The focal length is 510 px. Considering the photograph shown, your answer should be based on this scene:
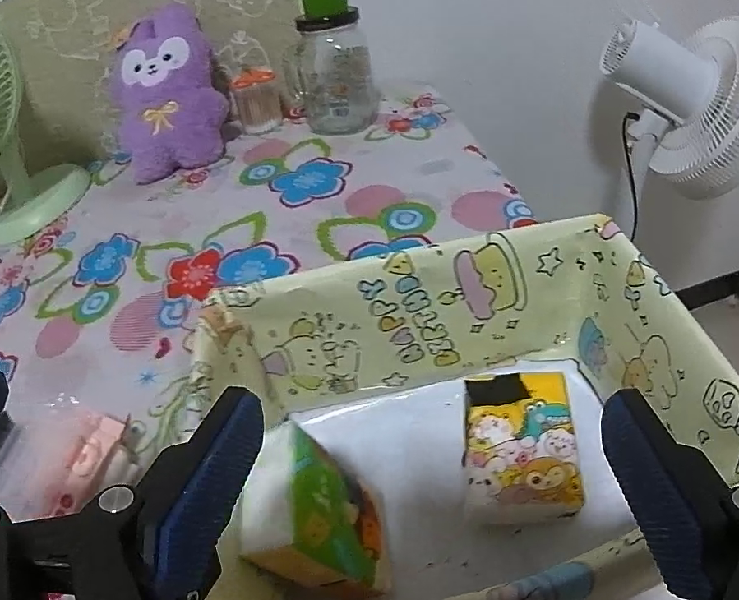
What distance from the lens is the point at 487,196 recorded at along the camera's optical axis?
42.1 centimetres

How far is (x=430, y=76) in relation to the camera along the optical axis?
66.8cm

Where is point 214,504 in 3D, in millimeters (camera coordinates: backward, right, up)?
(-90, -31, -40)

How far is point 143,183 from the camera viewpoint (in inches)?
21.86

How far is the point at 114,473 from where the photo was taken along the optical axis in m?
0.255

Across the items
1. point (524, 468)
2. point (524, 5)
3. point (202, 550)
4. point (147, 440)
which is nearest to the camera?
point (202, 550)

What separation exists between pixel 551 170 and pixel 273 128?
1.553 feet

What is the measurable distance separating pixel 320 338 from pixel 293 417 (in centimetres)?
5.8

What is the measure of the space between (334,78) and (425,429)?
0.407 m

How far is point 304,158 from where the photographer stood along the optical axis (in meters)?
0.529

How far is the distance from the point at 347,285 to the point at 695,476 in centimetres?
16.8

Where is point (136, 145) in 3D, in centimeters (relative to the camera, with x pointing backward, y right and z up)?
(-53.0, -27.8, 17.3)

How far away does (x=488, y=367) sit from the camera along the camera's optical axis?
0.865ft

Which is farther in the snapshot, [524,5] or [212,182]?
[524,5]

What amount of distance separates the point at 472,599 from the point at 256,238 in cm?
36.1

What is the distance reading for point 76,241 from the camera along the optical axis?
48.7 cm

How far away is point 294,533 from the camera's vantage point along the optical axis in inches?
6.07

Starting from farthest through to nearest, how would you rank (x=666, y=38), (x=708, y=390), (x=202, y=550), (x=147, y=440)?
(x=666, y=38), (x=147, y=440), (x=708, y=390), (x=202, y=550)

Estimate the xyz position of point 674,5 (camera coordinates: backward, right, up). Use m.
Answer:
(-0.615, 0.490, 0.481)

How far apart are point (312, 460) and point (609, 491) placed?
0.458ft

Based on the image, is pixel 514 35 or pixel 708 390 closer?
pixel 708 390

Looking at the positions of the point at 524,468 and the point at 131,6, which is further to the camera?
the point at 131,6

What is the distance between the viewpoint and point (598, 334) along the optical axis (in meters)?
0.231
